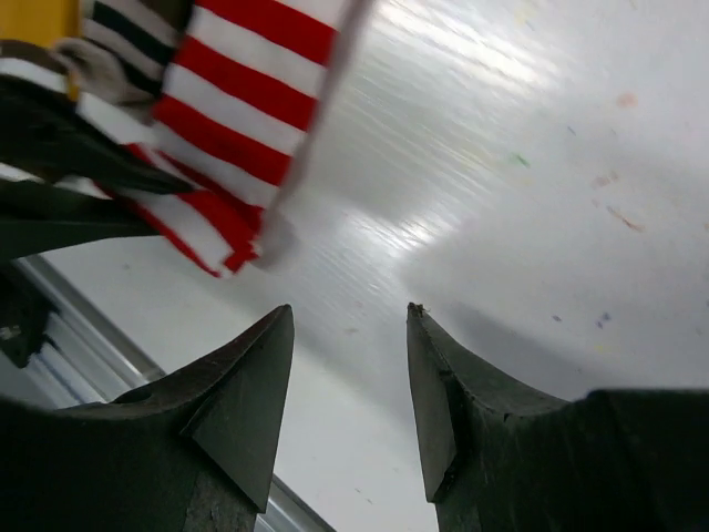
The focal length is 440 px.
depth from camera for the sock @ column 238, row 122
205 mm
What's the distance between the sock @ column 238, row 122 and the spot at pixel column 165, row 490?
177 mm
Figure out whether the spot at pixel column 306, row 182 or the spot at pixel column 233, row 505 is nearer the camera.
the spot at pixel column 233, row 505
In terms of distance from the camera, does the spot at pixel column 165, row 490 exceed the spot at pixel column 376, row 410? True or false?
false
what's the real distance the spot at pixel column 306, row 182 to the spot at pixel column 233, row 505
150 mm
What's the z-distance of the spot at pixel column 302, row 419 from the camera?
235 mm
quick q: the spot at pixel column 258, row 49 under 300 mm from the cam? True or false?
true
